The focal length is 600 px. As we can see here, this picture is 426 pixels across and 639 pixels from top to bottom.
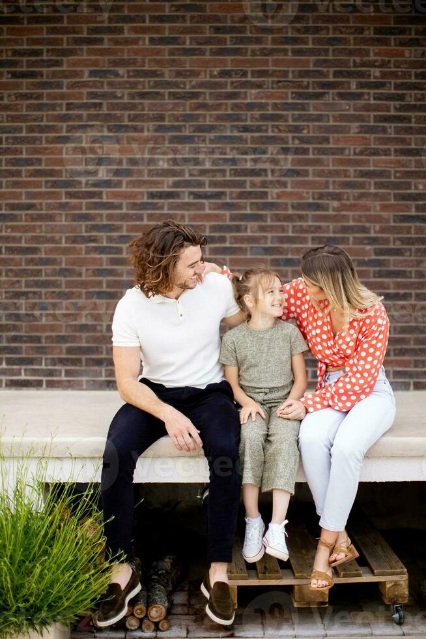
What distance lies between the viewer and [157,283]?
283 cm

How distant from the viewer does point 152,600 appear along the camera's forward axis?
2799 millimetres

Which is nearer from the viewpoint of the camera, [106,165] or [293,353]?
[293,353]

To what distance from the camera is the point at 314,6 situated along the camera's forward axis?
3.98m

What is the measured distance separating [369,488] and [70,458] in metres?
1.99

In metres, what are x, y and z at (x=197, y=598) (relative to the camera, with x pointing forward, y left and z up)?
(3.00, 0.08, -1.38)

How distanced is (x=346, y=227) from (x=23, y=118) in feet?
7.49

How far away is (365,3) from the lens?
3992 millimetres

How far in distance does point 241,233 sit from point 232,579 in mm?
2216

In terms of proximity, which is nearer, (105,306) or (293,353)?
(293,353)

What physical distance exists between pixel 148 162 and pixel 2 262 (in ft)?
3.93

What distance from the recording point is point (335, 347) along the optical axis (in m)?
2.85

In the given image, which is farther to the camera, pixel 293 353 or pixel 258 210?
pixel 258 210

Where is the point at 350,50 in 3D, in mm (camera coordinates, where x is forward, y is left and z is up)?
(4004, -908, 1780)

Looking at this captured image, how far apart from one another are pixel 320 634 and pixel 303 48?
11.3 ft

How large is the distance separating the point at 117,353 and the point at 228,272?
0.76 meters

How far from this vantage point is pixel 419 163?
159 inches

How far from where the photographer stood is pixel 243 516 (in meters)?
3.60

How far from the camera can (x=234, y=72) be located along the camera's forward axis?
399 centimetres

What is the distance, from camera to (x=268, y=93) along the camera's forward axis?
4.01 meters

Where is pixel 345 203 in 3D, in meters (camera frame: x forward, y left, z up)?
(4.05, -0.89, 0.78)
